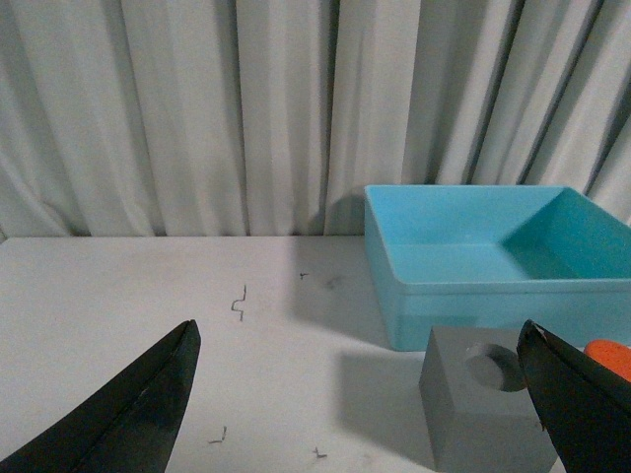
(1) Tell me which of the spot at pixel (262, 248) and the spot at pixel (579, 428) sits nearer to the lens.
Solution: The spot at pixel (579, 428)
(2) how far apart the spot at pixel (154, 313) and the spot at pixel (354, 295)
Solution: Approximately 25.5 cm
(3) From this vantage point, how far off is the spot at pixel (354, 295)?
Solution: Approximately 52.1 cm
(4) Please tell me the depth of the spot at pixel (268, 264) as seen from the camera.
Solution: Approximately 57.9 cm
